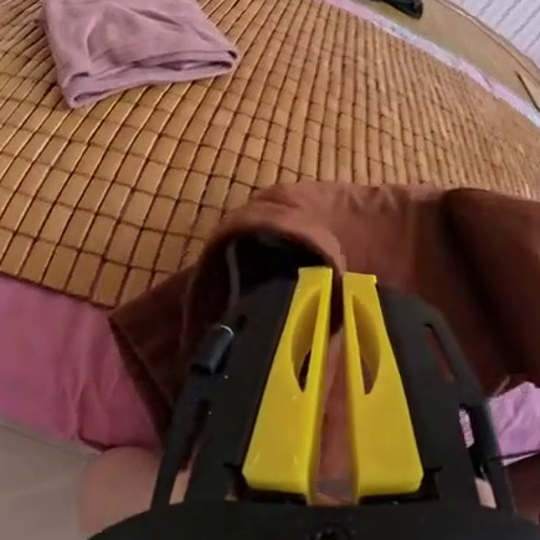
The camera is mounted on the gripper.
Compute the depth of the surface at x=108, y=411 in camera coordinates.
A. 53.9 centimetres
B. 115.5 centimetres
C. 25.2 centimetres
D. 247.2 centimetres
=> C
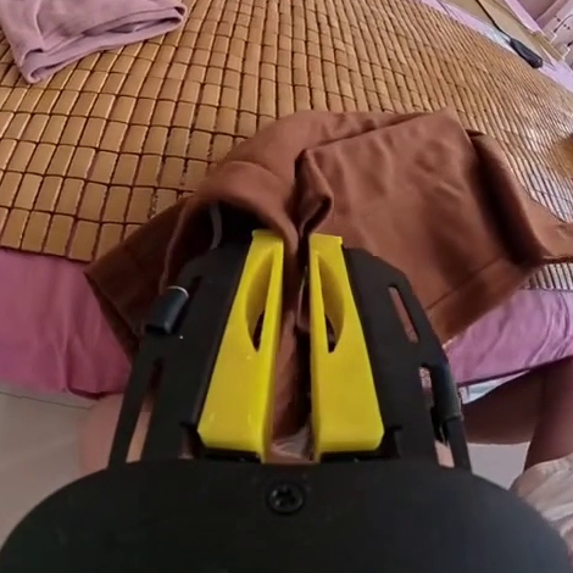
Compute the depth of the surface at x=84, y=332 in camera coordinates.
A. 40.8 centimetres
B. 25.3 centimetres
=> B
